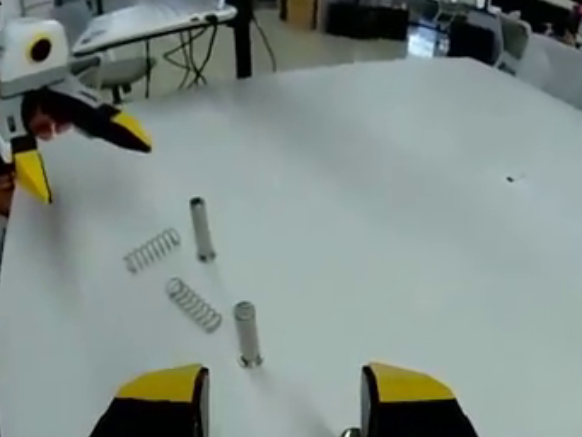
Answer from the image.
### What's the camera depth reading for the point at (354, 308)? [cm] Return JSON.
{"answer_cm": 26.7}

### The point at (388, 239) is less than 20 centimetres from camera, true? Return JSON.
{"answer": false}

### What's the camera's distance to the point at (261, 436)? [cm] Return JSON.
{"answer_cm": 18.8}

### Could you estimate how much farther the point at (127, 188) is from the camera than the point at (38, 328)? [cm] Return JSON.
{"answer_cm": 15.5}

### i need the depth for the point at (296, 94)
[cm] Return JSON.
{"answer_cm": 62.2}

